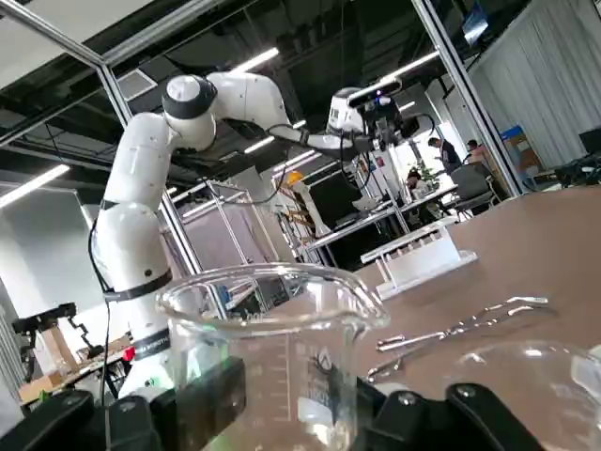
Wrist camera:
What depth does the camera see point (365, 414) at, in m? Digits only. 0.095
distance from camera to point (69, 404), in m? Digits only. 0.095
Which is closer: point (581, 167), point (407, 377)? point (407, 377)
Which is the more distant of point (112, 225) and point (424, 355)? point (112, 225)
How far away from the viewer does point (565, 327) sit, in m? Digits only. 0.368
